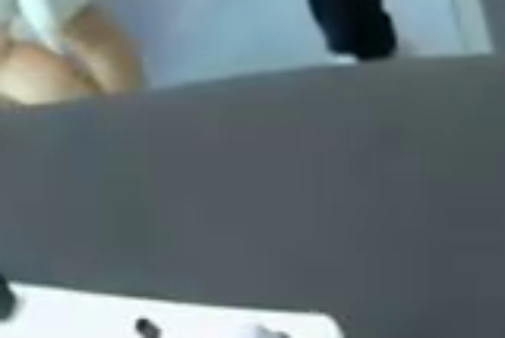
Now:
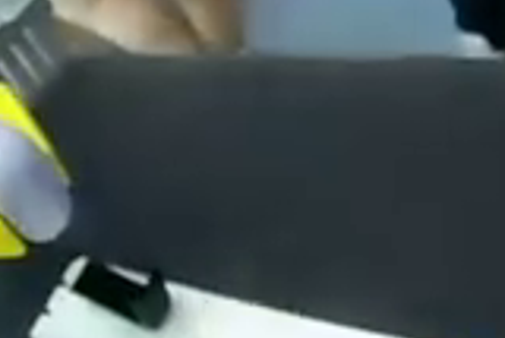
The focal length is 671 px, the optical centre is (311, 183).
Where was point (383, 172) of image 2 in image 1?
[184, 173]
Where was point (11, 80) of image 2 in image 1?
out of view
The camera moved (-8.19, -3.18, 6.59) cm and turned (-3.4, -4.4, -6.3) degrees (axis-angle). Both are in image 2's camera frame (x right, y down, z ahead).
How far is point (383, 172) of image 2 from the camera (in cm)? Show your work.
Same point in image 1: (184, 173)
Lens distortion: small
Corrected for the turn = (184, 173) rotated by (3.4, 4.4, 6.3) degrees = (240, 123)
Shift in x = 240 − 383 = -143 px
Pixels from centre = 240 − 311 = -71 px
Depth = (focal length × move right − pixels from centre × move ahead) / shift = (671 × (-8.19) − (-71) × 6.59) / (-143) = (-5495.49 − (-467.89)) / (-143) = -5027.6 / (-143) = 35.2 cm
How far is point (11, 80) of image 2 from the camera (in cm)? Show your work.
Same point in image 1: out of view, so can't triangulate
Estimated depth ≈ 50.5 cm
